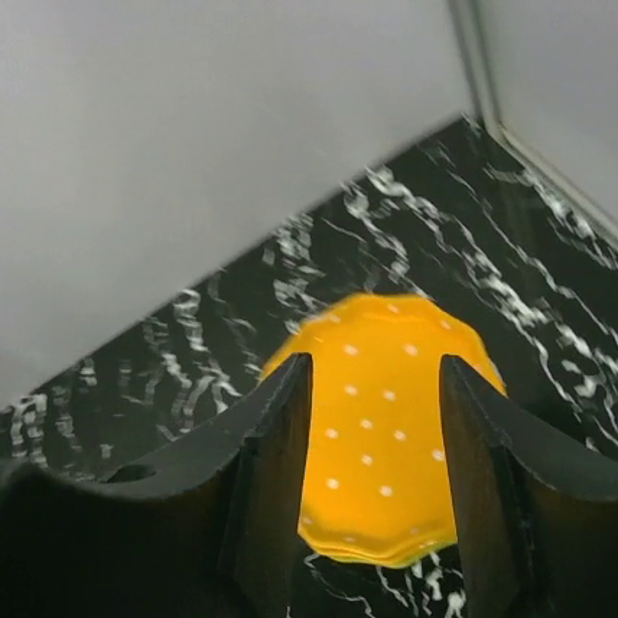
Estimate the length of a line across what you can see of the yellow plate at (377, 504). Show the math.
Real span ≈ 20.0 cm
Opposite edges: (363, 294), (423, 555)
Span in the image = √((423 − 363)² + (555 − 294)²) = 268 px
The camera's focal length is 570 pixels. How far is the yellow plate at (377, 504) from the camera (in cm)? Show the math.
Distance = focal length × real span / span in the image = 570 × 20.0 / 268 = 42.5 cm
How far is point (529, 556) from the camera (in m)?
0.063
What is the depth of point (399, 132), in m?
0.621
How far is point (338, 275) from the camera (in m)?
0.575
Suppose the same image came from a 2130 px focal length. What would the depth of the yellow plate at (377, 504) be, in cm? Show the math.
Distance = focal length × real span / span in the image = 2130 × 20.0 / 268 = 159.0 cm
